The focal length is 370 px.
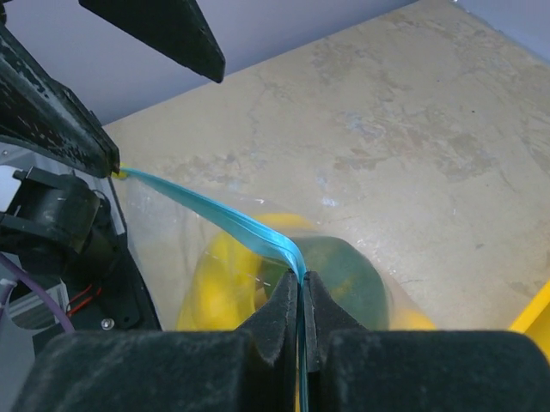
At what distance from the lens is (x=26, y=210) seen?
0.354 m

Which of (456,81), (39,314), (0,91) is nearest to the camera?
(0,91)

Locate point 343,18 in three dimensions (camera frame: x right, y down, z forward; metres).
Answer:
(0.132, -0.362, 0.712)

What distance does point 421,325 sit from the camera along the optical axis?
0.384 metres

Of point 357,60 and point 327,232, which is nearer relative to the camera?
point 327,232

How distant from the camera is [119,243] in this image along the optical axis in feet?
1.594

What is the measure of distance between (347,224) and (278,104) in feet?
0.815

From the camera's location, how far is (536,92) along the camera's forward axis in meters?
0.552

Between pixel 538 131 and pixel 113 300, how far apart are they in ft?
2.004

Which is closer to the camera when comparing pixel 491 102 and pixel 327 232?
pixel 327 232

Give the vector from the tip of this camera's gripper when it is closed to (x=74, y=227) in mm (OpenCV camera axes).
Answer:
(-201, -7, 223)

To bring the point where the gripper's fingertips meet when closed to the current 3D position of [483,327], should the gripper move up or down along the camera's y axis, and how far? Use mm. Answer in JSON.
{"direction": "down", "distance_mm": 101}

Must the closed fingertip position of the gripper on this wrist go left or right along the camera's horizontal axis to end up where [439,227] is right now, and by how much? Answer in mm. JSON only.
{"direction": "right", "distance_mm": 194}

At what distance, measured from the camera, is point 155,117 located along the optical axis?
2.059 feet

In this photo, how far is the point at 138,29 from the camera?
0.161 meters

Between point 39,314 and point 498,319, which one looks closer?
point 498,319

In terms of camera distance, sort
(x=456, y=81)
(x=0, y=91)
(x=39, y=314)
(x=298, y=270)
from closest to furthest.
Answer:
(x=0, y=91) → (x=298, y=270) → (x=39, y=314) → (x=456, y=81)

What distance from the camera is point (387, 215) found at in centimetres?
46.8

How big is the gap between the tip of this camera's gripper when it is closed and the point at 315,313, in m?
0.054

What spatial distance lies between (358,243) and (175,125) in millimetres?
350

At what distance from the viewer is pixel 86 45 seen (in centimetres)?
57.0

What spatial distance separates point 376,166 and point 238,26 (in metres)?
0.347

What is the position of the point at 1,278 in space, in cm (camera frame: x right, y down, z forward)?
(-33.8, 9.0, 48.6)

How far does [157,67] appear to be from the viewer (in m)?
0.636

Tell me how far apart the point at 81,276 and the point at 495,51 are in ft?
2.342

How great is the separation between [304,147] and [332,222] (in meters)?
0.135

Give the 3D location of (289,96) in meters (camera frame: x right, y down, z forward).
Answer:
(0.024, -0.179, 0.614)
